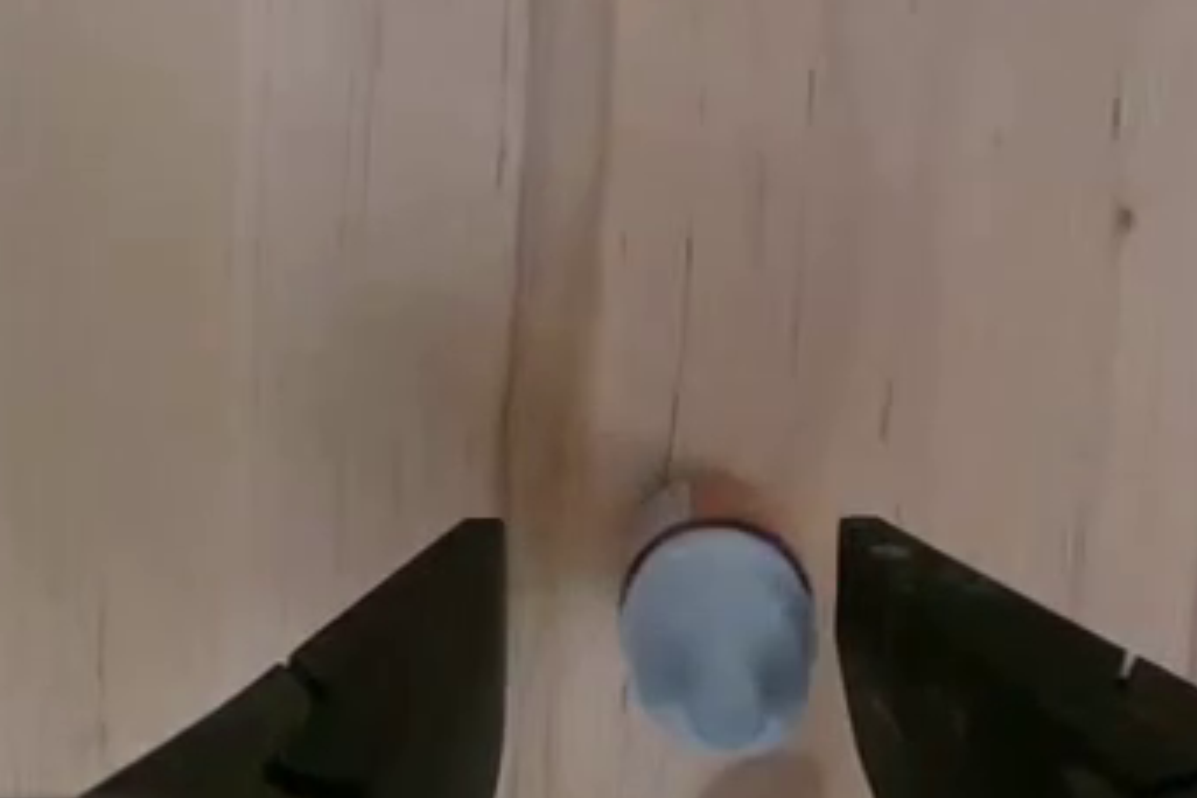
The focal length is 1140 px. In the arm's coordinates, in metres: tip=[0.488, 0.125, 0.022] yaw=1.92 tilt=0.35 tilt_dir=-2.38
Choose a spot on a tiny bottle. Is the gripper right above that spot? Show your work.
Tiny bottle: at (712, 631)
Where the gripper would land: (684, 559)
Error right in the picture ≈ 0.003 m
Error up in the picture ≈ -0.003 m
Picture right, in the arm's axes = (cos(yaw), sin(yaw)) = (cos(1.92), sin(1.92)) = (-0.342, 0.940)
Picture up, in the arm's axes = (-sin(yaw), cos(yaw)) = (-0.940, -0.342)
Move = error right × picture right + error up × picture up = 0.003 × (-0.342, 0.940) + (-0.003) × (-0.940, -0.342) = (0.002, 0.004) m
Target = tip + move = (0.488, 0.125) + (0.002, 0.004) = (0.490, 0.129) m
Distance to move = √(0.002² + 0.004²) = 0.004 m
Lined up (within 0.02 m)? 0.004 < 0.02, so yes
